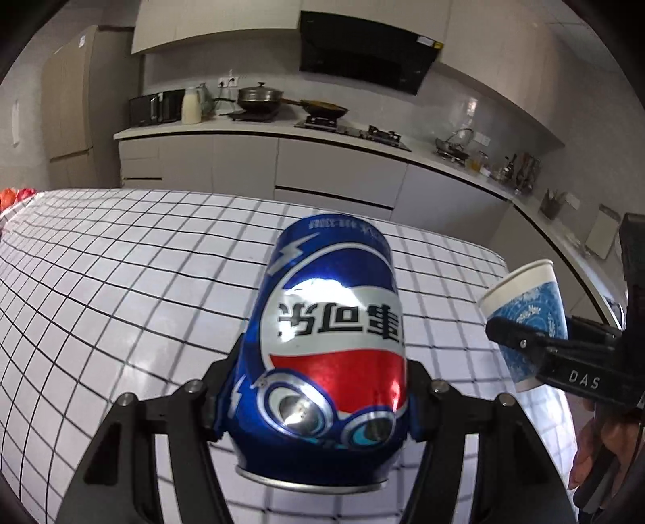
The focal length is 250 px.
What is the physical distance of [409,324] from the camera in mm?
234

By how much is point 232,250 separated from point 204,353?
0.135 meters

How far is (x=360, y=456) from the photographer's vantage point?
58 millimetres

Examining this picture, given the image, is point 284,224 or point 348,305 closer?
point 348,305

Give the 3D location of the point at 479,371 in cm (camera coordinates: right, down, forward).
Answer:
(17.1, 9.9, 19.8)

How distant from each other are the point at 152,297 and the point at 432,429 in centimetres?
24.8

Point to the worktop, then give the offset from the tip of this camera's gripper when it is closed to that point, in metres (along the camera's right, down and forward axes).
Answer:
[121, 261], offset (-0.234, -0.051, 0.102)

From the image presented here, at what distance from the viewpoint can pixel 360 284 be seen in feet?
0.285

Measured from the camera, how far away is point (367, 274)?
91mm

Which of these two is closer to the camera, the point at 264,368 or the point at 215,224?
the point at 264,368

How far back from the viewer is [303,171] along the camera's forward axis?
4.458 feet

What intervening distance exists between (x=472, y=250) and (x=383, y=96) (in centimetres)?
162.7

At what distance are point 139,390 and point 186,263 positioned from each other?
150 millimetres

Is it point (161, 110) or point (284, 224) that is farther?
point (161, 110)

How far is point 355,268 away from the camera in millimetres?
92

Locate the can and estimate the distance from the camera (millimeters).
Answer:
[328,350], 73 millimeters

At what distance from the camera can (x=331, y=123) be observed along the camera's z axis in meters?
1.366

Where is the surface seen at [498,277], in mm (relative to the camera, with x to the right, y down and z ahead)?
(315, 3, 334)

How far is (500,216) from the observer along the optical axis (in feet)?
4.463
